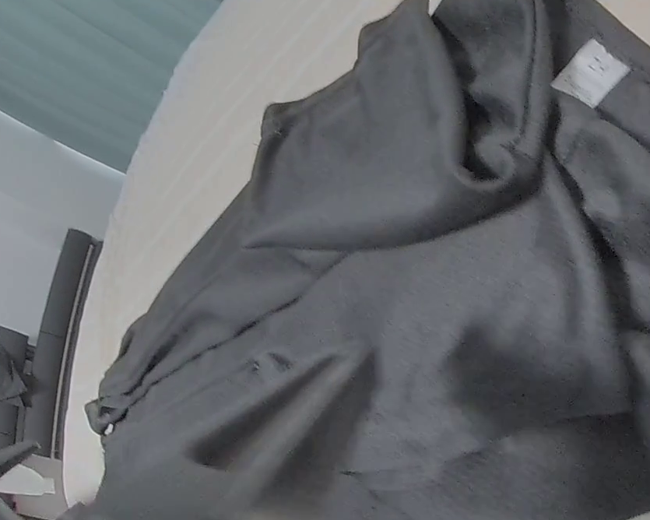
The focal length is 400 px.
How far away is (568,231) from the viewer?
0.294ft

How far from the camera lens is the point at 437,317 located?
125 millimetres

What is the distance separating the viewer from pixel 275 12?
1.602 ft

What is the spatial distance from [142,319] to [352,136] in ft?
1.170

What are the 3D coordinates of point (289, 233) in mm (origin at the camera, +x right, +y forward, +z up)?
(-17, 207, 12)

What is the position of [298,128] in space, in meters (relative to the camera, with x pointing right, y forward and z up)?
(-0.018, 0.238, 0.076)

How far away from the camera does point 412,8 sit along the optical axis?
171mm

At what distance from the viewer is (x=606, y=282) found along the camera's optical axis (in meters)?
0.082

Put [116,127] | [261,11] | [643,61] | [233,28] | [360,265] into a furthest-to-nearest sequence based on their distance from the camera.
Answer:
[116,127]
[233,28]
[261,11]
[360,265]
[643,61]

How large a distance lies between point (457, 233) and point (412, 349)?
0.041m

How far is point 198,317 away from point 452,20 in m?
0.252

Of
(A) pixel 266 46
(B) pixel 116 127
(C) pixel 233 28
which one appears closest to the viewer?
(A) pixel 266 46

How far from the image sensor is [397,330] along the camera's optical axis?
5.48 inches

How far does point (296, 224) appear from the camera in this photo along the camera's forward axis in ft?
0.660

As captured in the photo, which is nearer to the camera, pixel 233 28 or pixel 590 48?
pixel 590 48

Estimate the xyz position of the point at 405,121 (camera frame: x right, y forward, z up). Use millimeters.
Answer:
(31, 156, 55)

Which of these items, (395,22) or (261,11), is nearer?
(395,22)

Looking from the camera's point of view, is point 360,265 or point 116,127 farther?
point 116,127

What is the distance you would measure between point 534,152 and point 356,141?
10.3 centimetres

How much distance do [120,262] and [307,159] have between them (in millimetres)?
678

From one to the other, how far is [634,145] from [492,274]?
54mm

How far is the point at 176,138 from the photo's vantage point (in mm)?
721

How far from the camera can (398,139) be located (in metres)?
0.156
